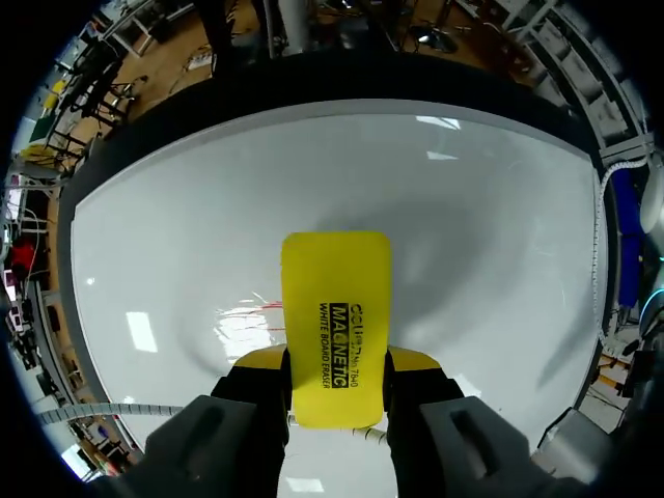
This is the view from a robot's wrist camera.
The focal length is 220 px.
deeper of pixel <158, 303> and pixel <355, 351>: pixel <158, 303>
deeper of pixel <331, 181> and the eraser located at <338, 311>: pixel <331, 181>
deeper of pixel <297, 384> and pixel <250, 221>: pixel <250, 221>
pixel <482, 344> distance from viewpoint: 5.6 inches
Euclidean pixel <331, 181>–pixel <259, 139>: 2.6 inches
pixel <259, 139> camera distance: 5.5 inches
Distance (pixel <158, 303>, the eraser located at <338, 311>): 6.6 inches
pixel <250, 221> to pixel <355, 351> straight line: 4.2 inches
